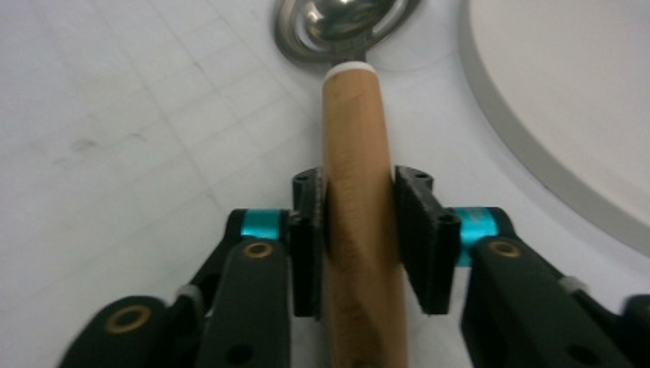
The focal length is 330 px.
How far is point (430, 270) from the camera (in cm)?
7.0
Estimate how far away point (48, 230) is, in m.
0.113
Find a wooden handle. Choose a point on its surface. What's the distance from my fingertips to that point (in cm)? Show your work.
Where the fingertips would meet: at (351, 208), depth ~ 11.2 cm
Wooden handle: at (364, 305), depth ~ 7.5 cm
Forward = object depth - fingertip depth = 7.5 - 11.2 = -3.7 cm
Right of the fingertips ~ 0.0 cm
Down from the fingertips ~ 1.9 cm
Total distance = sqrt(forward**2 + right**2 + down**2) = sqrt((-3.7)**2 + 0.0**2 + 1.9**2) = 4.2 cm
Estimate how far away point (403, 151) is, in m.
0.123
